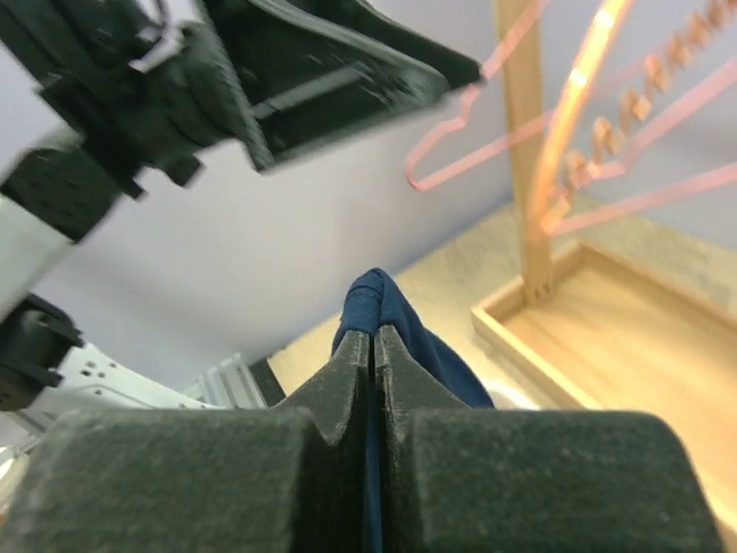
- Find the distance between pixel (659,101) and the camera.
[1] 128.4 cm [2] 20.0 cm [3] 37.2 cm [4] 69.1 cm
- 4
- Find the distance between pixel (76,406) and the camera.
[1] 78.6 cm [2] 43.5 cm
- 2
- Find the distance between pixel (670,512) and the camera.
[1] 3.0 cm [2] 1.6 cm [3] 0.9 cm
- 1
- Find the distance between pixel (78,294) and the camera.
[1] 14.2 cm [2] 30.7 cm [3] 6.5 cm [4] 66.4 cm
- 4
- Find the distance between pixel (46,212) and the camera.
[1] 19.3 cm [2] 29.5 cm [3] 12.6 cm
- 2
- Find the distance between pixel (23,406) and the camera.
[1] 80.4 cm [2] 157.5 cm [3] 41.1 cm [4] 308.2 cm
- 3
